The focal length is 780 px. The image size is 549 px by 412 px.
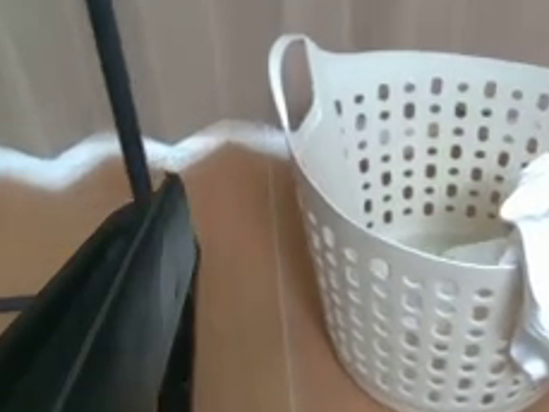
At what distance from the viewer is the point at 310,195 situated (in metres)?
0.786

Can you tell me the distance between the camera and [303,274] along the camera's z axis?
115.4 cm

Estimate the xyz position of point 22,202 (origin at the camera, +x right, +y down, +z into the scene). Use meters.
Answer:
(-0.396, -0.003, 1.333)

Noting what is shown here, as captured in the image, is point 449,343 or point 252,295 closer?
point 449,343

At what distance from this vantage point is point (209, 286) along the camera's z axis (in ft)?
3.763

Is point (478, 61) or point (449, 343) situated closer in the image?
point (449, 343)

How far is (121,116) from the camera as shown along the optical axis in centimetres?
80.5

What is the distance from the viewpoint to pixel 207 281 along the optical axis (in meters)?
1.158

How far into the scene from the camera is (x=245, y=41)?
1270mm

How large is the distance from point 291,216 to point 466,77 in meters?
0.390

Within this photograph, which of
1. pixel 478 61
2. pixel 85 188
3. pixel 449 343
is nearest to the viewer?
pixel 449 343

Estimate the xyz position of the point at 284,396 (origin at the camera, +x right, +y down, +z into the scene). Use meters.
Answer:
(0.014, 0.243, 0.987)

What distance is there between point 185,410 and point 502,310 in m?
0.426

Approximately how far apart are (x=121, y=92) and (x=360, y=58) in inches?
12.33

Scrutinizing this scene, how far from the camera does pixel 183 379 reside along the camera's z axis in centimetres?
98.3

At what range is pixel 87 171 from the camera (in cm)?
137.9

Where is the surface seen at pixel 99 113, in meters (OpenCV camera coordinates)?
(-0.280, -0.149, 1.353)

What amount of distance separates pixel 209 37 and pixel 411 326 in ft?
2.186

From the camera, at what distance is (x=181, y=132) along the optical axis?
135.1 centimetres

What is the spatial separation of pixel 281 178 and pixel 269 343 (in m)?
0.359

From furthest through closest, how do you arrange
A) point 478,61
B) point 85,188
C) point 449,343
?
point 85,188 → point 478,61 → point 449,343

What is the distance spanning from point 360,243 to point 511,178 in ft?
1.315
